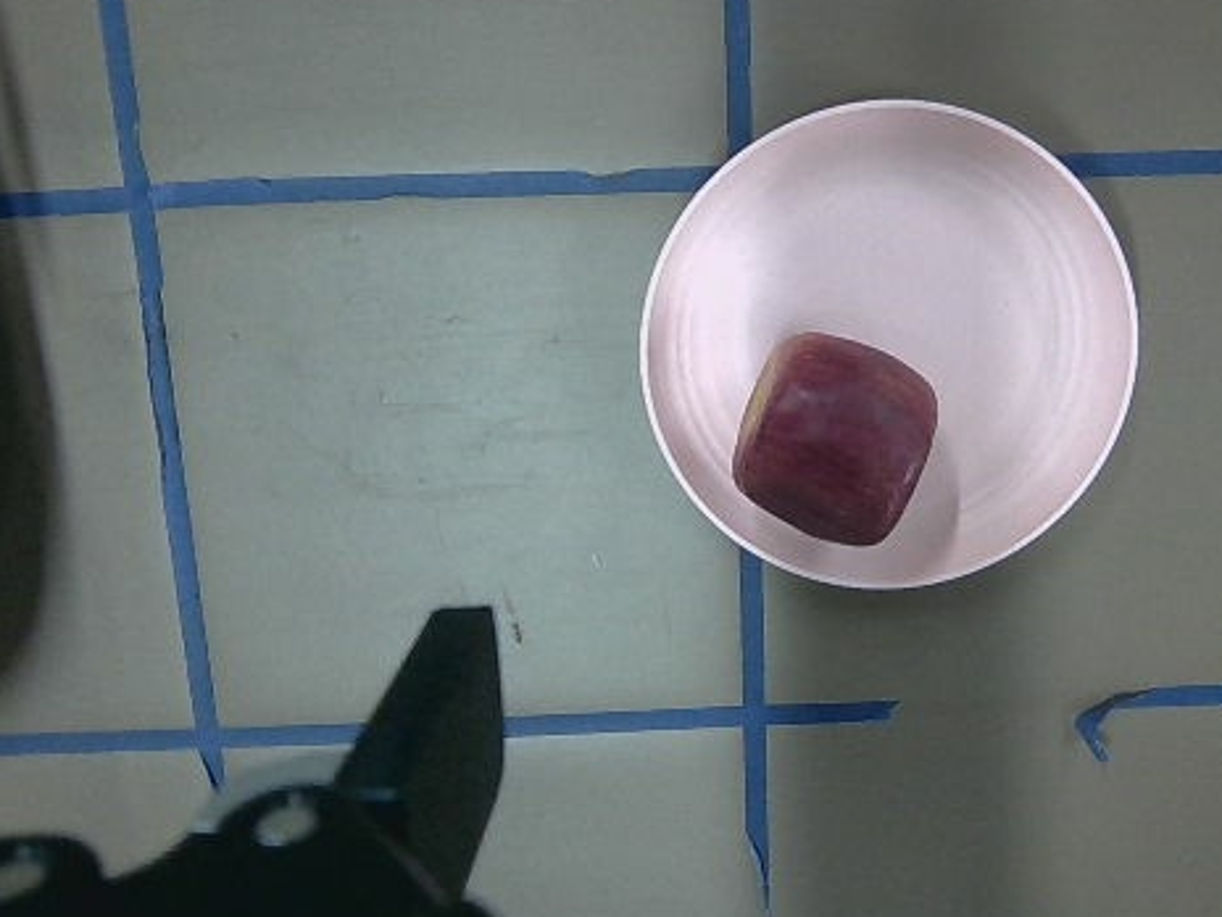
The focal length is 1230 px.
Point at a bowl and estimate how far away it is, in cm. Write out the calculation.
Position in the image: (909, 227)
Edges: (641, 343), (1136, 343)
Size in the image = 1136 − 641 = 495 px
Actual size ≈ 19.6 cm
Distance = focal length × actual size ÷ size in the image = 1230 × 19.6 ÷ 495 = 48.7 cm
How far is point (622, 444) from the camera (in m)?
0.517
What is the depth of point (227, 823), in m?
0.098
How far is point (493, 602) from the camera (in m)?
0.530
